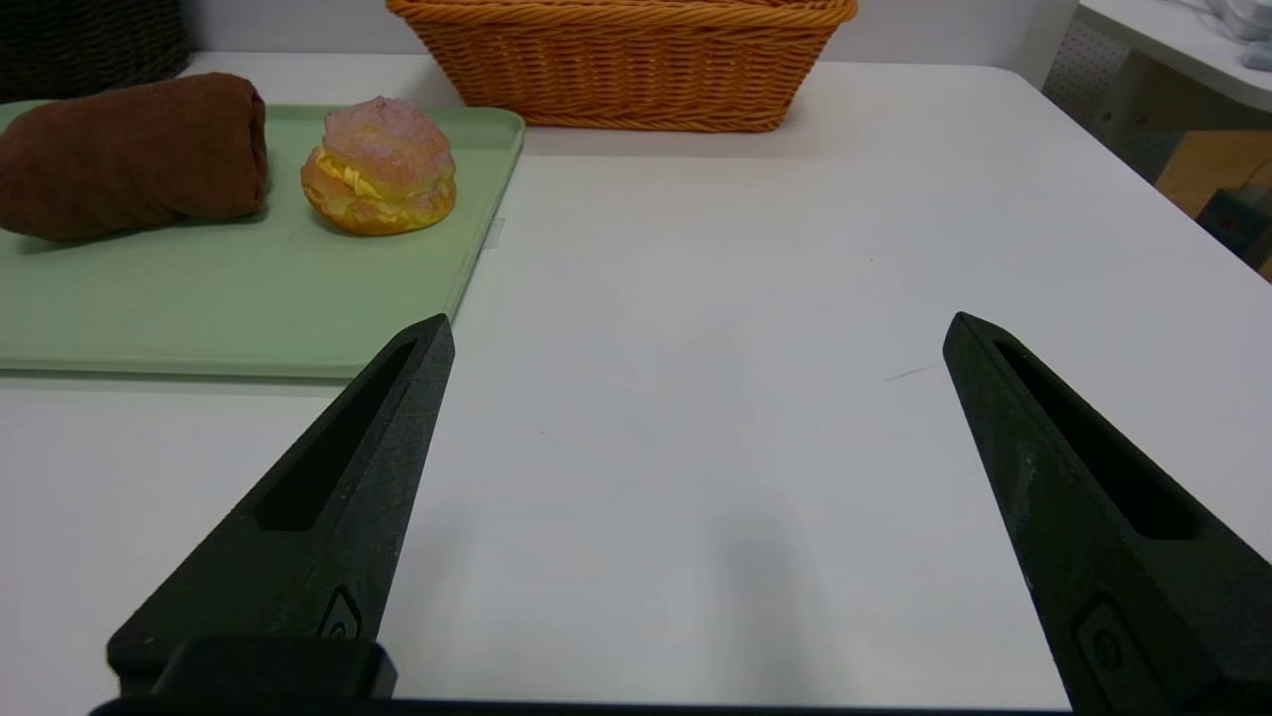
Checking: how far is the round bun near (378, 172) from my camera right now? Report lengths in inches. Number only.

12.5

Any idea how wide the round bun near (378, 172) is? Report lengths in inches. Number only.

3.0

